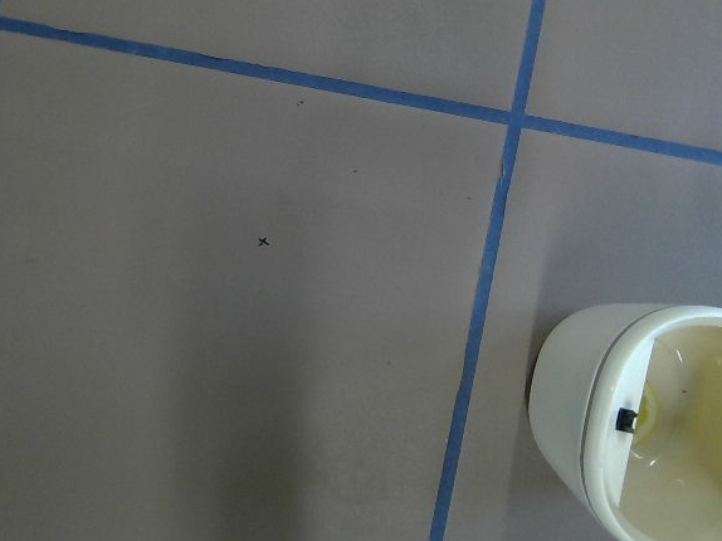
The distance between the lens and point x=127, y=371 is 16.9 inches.
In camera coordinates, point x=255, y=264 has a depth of 17.0 inches.
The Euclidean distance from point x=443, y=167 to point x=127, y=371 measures 11.0 inches.
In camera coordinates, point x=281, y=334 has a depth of 17.0 inches.
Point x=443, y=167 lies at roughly 17.1 inches from the camera.
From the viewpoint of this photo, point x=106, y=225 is 17.0 inches away.
